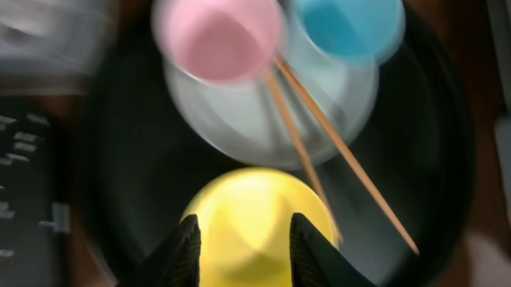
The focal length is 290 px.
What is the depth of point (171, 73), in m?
0.259
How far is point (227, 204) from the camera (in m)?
0.261
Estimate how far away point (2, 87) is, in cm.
24.5
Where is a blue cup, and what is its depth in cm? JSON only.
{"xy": [348, 17], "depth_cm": 21.8}
